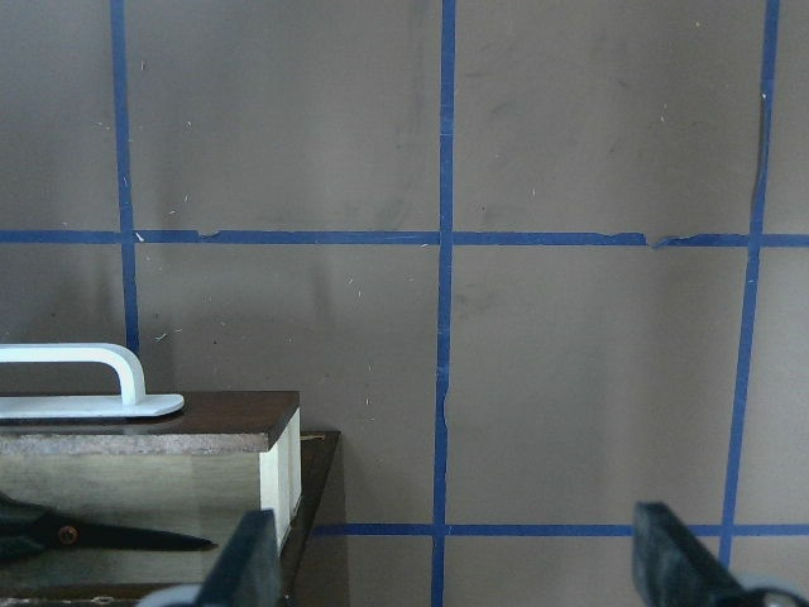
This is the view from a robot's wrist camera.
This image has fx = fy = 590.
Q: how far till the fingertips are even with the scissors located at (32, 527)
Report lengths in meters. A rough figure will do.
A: 0.17 m.
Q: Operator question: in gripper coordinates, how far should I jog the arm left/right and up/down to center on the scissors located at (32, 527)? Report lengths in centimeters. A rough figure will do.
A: 23 cm left; 9 cm down.
